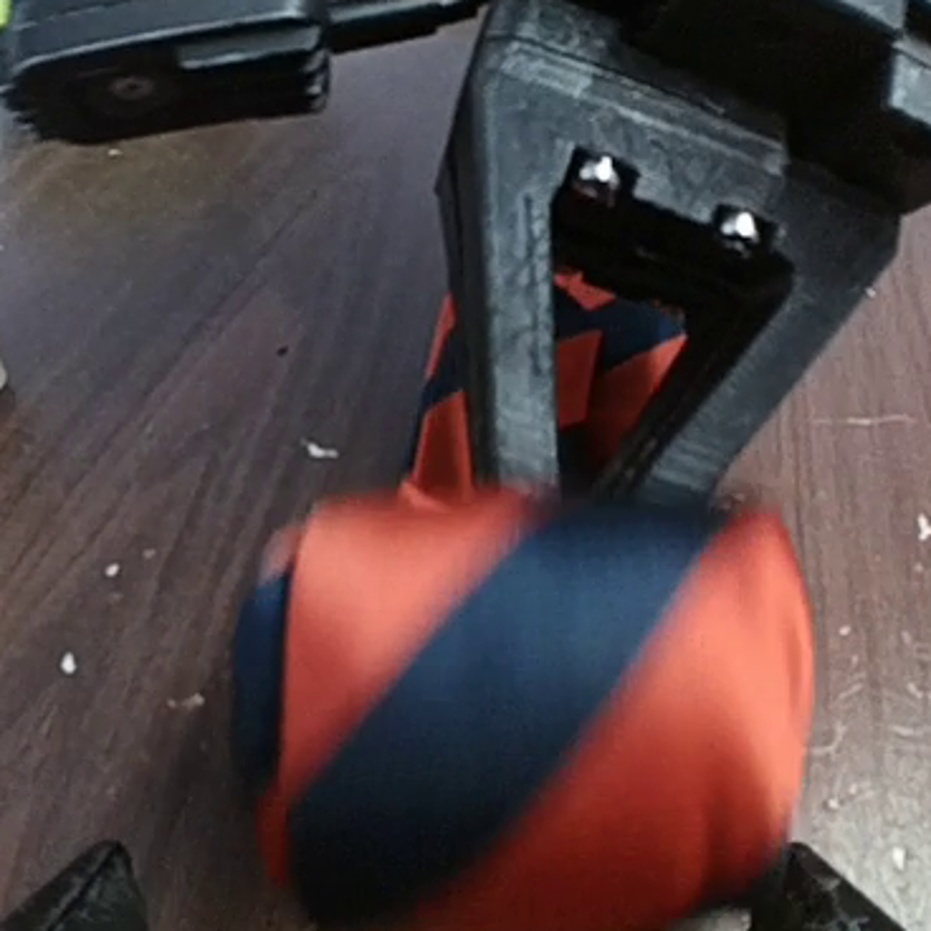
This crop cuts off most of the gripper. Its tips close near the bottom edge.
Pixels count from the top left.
- Lateral offset, tool tip to the roll at (532,724) in mm?
- 8 millimetres right
- Which one, up or down in the camera frame, makes the tool point straight at the roll at (532,724)?
[A] down
[B] up
- B
